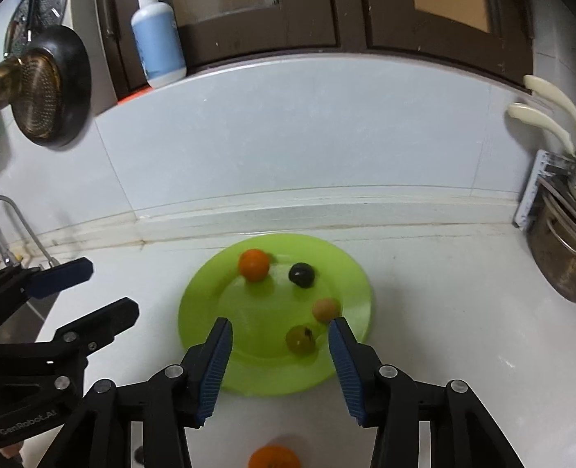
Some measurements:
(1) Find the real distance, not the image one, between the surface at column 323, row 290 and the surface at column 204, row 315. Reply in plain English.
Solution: The distance from the surface at column 323, row 290 to the surface at column 204, row 315 is 14 centimeters.
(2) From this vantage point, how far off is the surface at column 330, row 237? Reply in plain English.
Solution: The camera sees the surface at column 330, row 237 at a depth of 36 centimeters.
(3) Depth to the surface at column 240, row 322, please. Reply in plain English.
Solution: Seen from the camera, the surface at column 240, row 322 lies at a depth of 26 centimeters.
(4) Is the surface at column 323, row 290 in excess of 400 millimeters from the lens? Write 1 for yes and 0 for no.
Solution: 0
